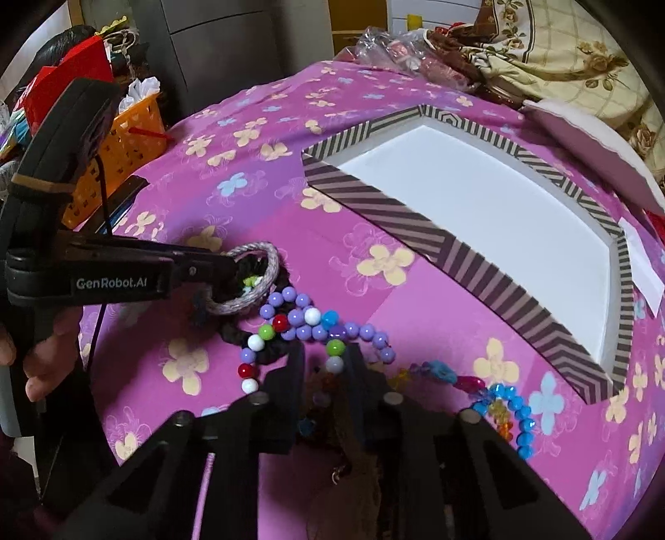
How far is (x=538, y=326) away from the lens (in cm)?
11.4

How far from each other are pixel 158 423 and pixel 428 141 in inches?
15.77

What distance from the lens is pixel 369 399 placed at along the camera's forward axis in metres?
0.078

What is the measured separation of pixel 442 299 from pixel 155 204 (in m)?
0.333

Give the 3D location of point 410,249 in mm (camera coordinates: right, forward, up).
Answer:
(68, 184, 26)

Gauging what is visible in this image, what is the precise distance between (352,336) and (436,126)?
1.065 feet

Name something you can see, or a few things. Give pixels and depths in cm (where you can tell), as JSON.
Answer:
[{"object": "bed", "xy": [249, 166], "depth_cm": 27.1}, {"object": "bead string", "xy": [503, 411]}, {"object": "striped box", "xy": [399, 216], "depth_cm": 16.6}, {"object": "tray", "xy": [470, 216], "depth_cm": 19.5}, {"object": "paper slip", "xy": [644, 266]}, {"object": "orange basket", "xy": [125, 141], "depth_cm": 28.4}]

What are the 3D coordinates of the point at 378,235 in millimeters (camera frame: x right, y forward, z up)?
(45, 194, 38)

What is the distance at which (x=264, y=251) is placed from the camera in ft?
0.587

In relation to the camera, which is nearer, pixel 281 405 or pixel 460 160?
pixel 281 405

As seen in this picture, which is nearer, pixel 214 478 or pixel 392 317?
pixel 214 478

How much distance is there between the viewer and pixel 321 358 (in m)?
0.147

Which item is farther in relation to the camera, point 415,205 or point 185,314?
point 415,205

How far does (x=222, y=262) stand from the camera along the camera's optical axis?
15.7 centimetres

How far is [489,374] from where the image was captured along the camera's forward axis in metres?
0.127

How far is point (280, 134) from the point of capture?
0.957ft

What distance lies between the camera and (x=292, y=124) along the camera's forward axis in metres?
0.305

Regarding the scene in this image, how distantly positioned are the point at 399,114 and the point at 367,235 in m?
0.196
